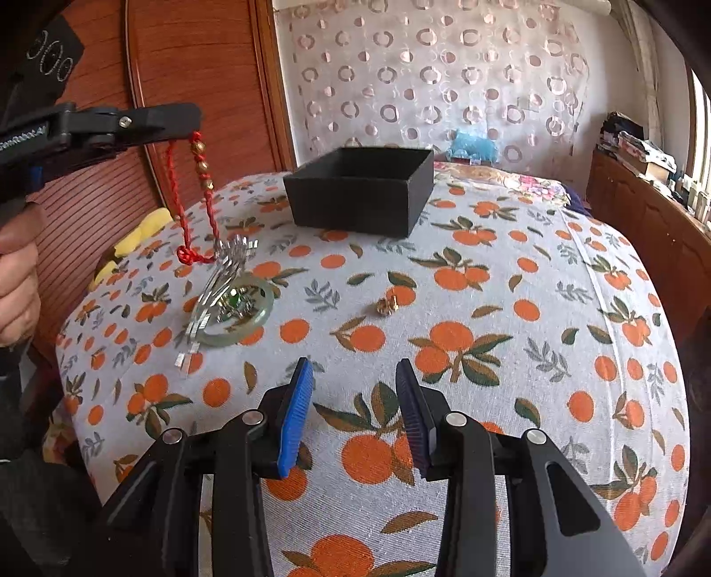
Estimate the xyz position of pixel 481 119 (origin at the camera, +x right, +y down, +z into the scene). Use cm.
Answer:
(92.1, -130.3, 150.7)

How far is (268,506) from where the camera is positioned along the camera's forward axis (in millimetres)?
99

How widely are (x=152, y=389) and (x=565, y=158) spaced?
7.681 feet

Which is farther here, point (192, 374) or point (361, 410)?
point (192, 374)

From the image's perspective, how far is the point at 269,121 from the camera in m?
1.13

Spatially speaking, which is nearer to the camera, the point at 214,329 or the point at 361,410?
the point at 361,410

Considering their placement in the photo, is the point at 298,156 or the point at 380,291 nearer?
the point at 380,291

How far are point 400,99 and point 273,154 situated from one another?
110.7 centimetres

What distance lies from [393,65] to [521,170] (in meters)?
1.22

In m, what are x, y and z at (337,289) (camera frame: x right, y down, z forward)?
(-0.012, -0.007, 0.204)

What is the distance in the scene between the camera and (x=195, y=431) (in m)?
0.13

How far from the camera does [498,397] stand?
0.417 feet

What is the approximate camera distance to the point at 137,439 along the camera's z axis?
12.1cm

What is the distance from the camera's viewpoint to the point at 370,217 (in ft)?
0.79

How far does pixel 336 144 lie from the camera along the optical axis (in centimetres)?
202.7

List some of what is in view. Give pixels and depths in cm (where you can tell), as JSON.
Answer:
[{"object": "box", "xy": [360, 191], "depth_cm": 22.6}, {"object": "small gold earring", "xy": [385, 306], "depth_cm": 18.1}, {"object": "pale green bangle", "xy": [231, 315]}, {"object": "wooden wardrobe door", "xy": [191, 67]}]

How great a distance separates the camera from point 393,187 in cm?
20.9

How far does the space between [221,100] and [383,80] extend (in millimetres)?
1304
